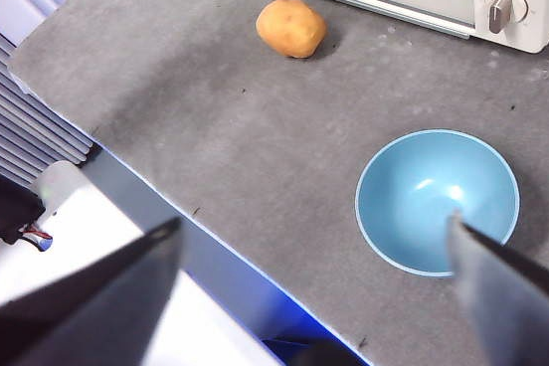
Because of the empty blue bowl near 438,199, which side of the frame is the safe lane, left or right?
left
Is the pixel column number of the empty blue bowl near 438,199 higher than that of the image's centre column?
yes
